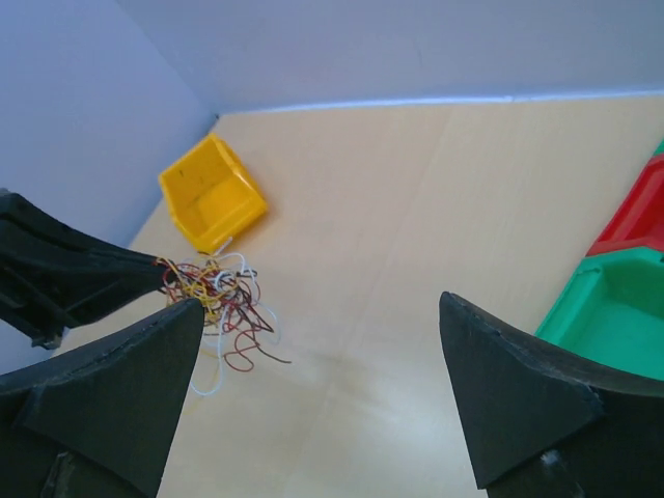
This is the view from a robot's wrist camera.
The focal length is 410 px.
Question: In the real world, how wide is the yellow bin?
(A) 0.23 m (B) 0.04 m (C) 0.13 m (D) 0.07 m
Answer: C

Question: Estimate the distance from the camera to the yellow bin.
(A) 2.57 m (B) 0.69 m (C) 0.36 m (D) 1.33 m
Answer: B

